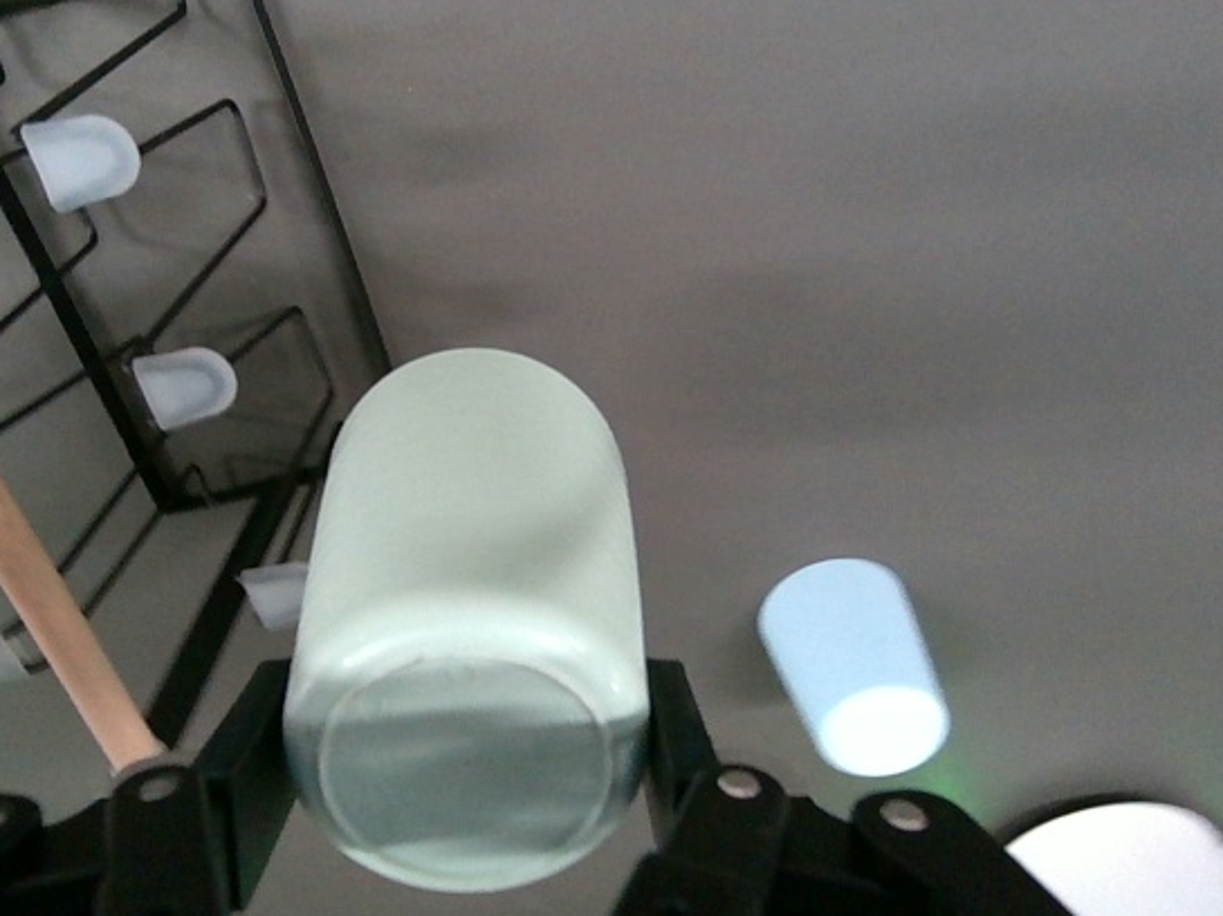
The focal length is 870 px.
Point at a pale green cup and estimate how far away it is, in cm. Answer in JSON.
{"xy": [465, 618], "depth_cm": 12.6}
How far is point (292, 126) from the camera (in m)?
0.348
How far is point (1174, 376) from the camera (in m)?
0.397
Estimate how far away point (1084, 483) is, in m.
0.425
